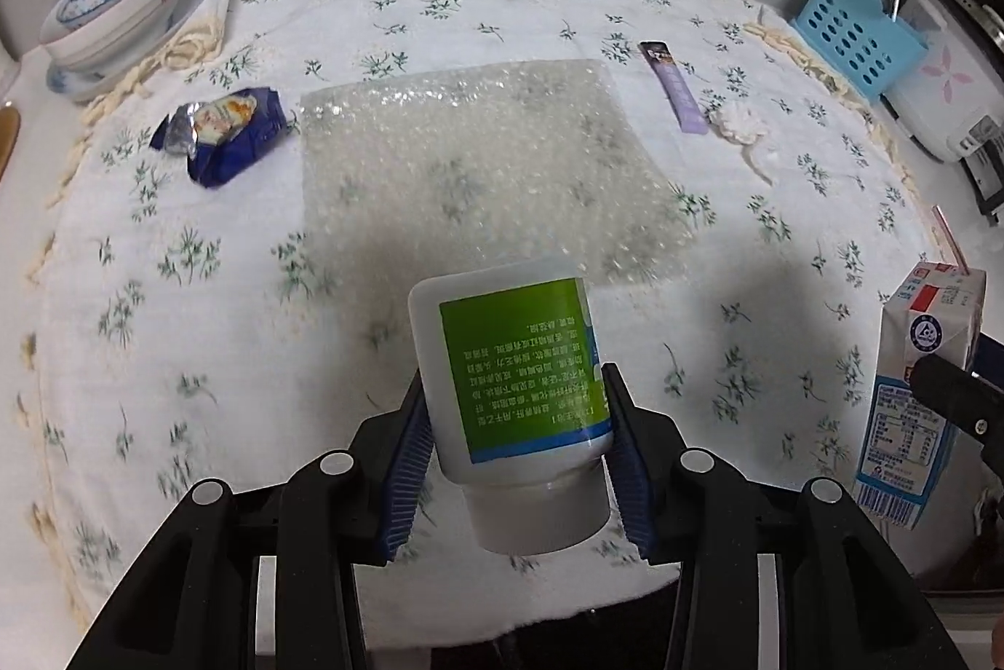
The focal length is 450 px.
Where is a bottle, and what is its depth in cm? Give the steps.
Position in the image: (508, 358)
Edge pixels: (432, 426), (604, 393)
Size in pixels = √((604 − 432)² + (426 − 393)²) = 175 px
Real size ≈ 3.7 cm
Distance from the camera = focal length × real size / size in pixels = 450 × 3.7 / 175 = 9.5 cm
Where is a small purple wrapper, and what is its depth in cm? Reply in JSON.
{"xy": [686, 108], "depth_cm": 32.1}
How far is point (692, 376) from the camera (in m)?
0.24
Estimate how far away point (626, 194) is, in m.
0.28
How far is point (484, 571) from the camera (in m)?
0.18
